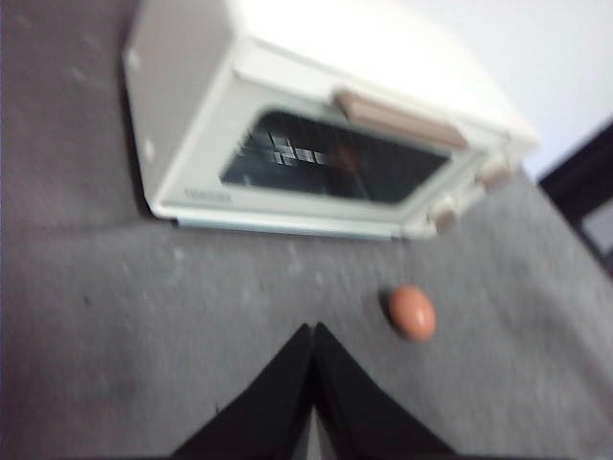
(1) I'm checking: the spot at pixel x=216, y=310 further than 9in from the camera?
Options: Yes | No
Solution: Yes
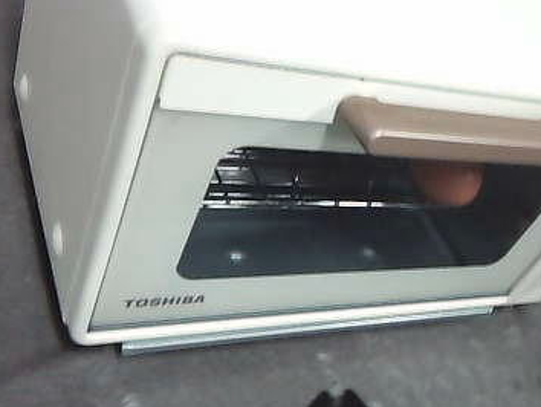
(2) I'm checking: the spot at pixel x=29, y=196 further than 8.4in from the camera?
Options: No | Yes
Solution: Yes
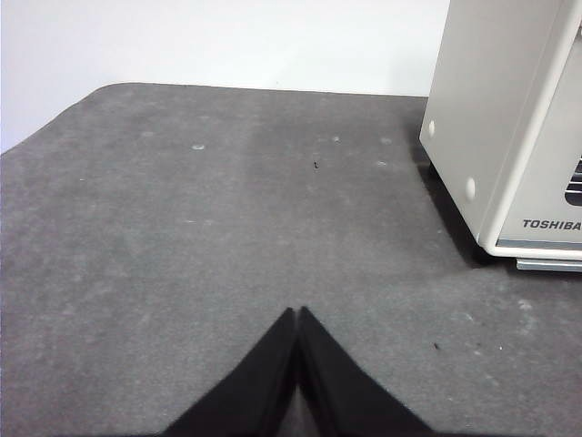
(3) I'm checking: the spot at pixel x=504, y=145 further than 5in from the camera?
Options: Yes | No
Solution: Yes
